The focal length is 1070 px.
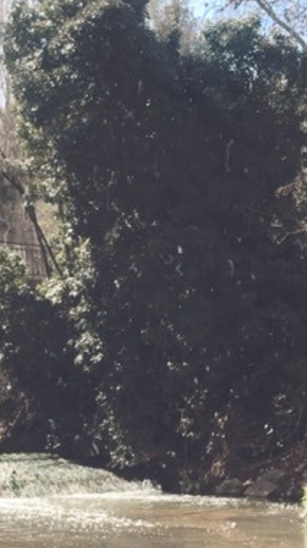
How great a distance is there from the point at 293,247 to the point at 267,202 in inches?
36.2

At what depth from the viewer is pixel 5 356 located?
67.4 feet

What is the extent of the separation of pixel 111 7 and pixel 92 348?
19.1 feet

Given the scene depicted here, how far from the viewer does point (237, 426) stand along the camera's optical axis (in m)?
17.9

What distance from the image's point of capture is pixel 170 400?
18.4 meters

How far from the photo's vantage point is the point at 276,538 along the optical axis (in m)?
12.0

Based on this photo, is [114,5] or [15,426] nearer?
[114,5]

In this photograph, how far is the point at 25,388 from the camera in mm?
20751

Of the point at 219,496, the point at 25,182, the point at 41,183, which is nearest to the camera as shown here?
the point at 219,496

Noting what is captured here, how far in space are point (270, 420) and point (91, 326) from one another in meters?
3.68

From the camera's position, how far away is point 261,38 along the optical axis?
1903 centimetres

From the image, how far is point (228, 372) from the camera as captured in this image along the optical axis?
18.3 metres

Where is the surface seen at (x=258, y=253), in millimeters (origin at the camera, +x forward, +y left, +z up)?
(18539, -1802, 347)

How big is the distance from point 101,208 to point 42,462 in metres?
4.58

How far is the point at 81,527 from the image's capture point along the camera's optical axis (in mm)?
12982

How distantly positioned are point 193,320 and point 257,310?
1101mm

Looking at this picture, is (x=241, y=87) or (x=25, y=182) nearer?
(x=241, y=87)

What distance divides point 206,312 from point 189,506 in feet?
12.9

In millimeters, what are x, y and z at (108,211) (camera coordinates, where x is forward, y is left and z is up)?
(18910, 786, 1088)

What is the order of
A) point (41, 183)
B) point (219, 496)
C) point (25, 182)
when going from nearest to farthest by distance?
point (219, 496)
point (41, 183)
point (25, 182)

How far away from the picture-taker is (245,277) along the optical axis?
60.4 feet

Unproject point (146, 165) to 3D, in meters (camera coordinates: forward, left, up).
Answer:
(18.67, 0.13, 1.86)
